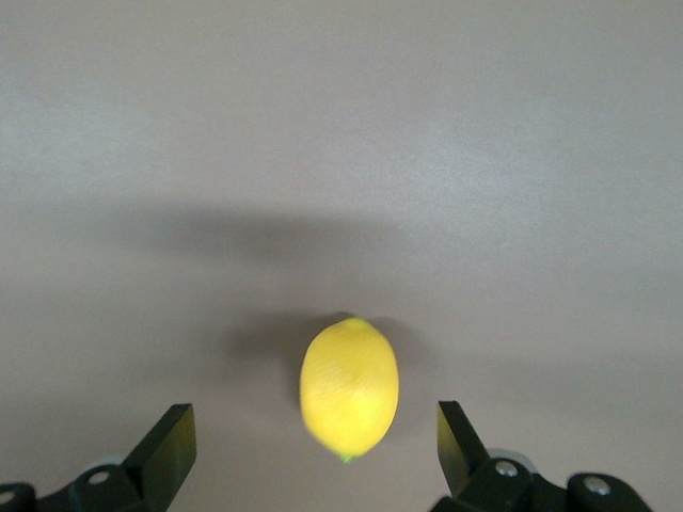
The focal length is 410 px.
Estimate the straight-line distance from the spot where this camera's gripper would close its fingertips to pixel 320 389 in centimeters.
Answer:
6.3

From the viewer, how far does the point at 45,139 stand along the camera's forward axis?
273 mm

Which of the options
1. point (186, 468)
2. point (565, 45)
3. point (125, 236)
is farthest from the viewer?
point (125, 236)

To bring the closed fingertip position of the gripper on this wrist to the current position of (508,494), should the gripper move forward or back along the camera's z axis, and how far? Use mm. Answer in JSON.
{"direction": "back", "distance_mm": 69}

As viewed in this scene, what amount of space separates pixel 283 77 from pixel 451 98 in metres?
0.106

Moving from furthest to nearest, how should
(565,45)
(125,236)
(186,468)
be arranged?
(125,236), (565,45), (186,468)

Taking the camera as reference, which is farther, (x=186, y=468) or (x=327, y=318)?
(x=327, y=318)

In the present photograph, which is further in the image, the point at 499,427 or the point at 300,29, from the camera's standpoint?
the point at 499,427

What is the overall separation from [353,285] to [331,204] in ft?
0.182

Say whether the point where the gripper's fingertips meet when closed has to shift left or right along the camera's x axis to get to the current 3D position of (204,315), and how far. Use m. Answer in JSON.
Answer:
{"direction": "left", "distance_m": 0.085}

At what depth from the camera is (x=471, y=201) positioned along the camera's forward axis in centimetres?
26.3

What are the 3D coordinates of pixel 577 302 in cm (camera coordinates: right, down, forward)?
(15.2, 2.9, 26.7)

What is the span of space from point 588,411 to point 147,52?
37.3 cm

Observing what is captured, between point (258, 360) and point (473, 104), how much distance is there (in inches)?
8.62

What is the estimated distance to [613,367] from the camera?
26.9cm

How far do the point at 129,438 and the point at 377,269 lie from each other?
0.703ft

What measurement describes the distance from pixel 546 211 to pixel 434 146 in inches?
3.23

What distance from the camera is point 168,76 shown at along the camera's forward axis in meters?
0.263

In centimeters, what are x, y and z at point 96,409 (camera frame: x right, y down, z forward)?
(-17.6, 10.8, 29.1)

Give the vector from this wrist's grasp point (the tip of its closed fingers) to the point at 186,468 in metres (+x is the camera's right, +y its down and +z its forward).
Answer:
(-0.044, 0.013, -0.023)

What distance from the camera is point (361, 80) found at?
256mm

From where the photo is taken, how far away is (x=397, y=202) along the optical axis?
0.871 ft

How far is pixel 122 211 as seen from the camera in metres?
0.276

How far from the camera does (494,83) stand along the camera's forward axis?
0.826 feet

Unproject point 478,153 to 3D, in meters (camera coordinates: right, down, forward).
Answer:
(0.084, -0.066, 0.258)

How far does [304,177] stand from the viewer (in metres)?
0.266

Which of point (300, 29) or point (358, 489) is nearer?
point (300, 29)
